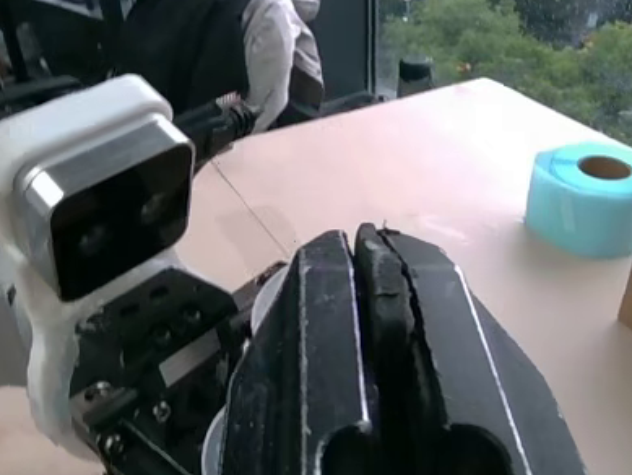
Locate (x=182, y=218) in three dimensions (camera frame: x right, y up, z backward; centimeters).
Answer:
(-3.7, 0.5, -17.8)

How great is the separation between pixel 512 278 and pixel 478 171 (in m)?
0.16

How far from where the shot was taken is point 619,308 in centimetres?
44.5

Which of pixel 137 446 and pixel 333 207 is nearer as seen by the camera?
pixel 137 446

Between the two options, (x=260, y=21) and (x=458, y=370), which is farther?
(x=260, y=21)

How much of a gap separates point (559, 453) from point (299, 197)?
532 millimetres

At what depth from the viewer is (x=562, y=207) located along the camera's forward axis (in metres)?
0.48

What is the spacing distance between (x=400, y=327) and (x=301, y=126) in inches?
26.30

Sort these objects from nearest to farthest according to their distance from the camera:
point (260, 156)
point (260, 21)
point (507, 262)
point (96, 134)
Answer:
point (96, 134) < point (507, 262) < point (260, 156) < point (260, 21)

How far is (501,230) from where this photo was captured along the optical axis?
0.53 m

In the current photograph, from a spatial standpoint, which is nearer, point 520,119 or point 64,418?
point 64,418

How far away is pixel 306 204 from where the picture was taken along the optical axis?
1.895ft

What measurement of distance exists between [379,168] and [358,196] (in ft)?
0.18

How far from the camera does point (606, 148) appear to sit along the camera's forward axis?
51.8 centimetres

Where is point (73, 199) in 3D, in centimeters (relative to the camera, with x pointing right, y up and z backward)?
(-5.5, 0.8, -14.2)

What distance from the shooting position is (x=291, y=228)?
549 millimetres

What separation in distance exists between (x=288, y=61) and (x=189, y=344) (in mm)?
832

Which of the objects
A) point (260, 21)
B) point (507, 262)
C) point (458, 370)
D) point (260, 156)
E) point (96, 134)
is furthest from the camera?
point (260, 21)

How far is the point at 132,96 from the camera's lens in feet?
0.52

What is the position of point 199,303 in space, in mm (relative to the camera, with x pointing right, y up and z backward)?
(-33, -19, -180)

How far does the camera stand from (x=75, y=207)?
5.67 inches

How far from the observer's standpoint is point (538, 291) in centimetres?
46.7

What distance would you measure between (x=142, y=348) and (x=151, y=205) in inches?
1.52
